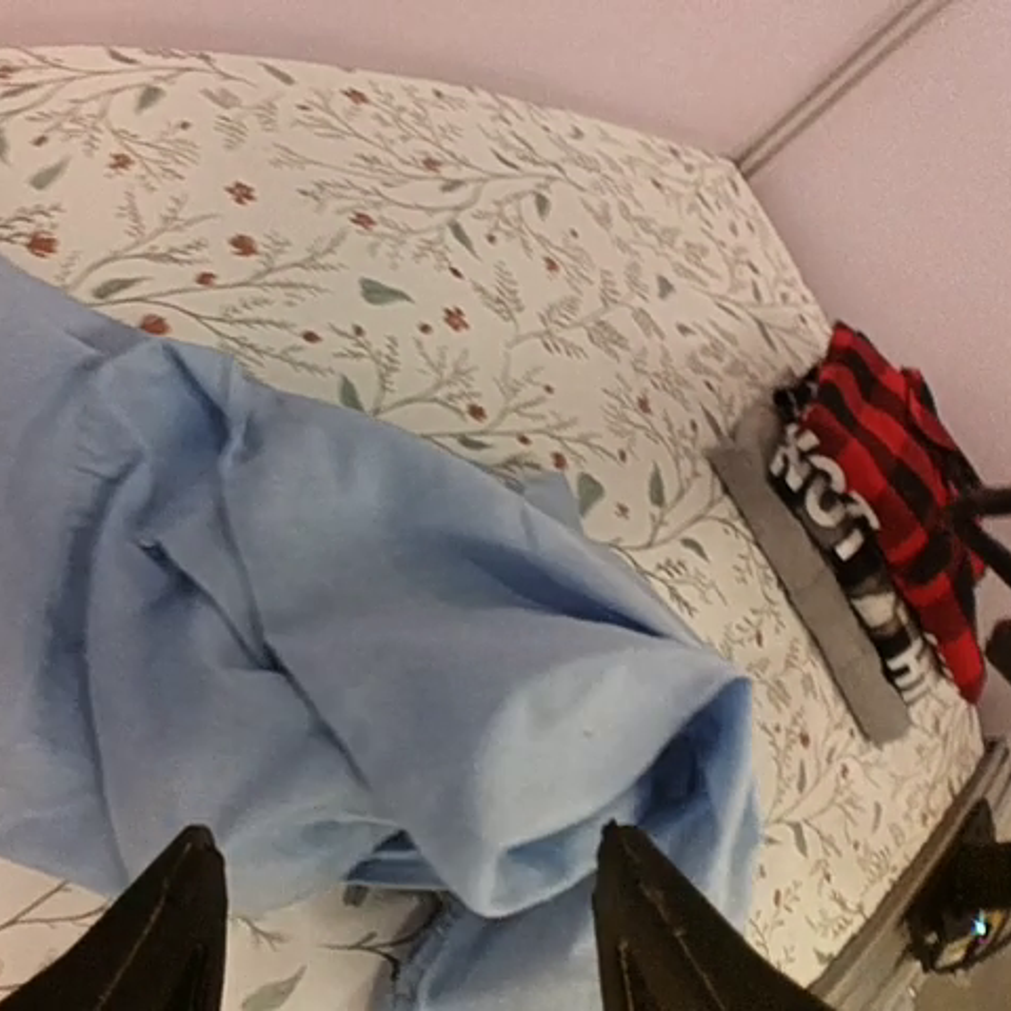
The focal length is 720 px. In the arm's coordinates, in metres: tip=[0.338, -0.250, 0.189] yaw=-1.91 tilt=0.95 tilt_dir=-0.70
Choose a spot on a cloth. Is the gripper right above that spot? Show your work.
Cloth: pixel (89, 595)
Where the gripper would land: (249, 827)
Error right in the picture ≈ -0.048 m
Error up in the picture ≈ 0.066 m
Picture right, in the arm's axes = (cos(yaw), sin(yaw)) = (cos(-1.91), sin(-1.91)) = (-0.333, -0.943)
Picture up, in the arm's axes = (-sin(yaw), cos(yaw)) = (0.943, -0.333)
Move = error right × picture right + error up × picture up = -0.048 × (-0.333, -0.943) + 0.066 × (0.943, -0.333) = (0.078, 0.023) m
Goal = tip + move = (0.338, -0.250) + (0.078, 0.023) = (0.416, -0.227) m
Length of the move = √(0.078² + 0.023²) = 0.081 m
Lined up (within 0.02 m)? 0.081 ≥ 0.02, so no
